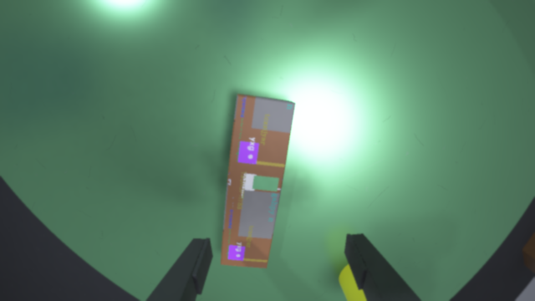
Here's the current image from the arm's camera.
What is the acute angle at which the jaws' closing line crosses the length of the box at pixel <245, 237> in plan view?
about 80°
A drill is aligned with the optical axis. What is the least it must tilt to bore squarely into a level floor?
about 16°
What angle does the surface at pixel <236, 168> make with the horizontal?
about 0°
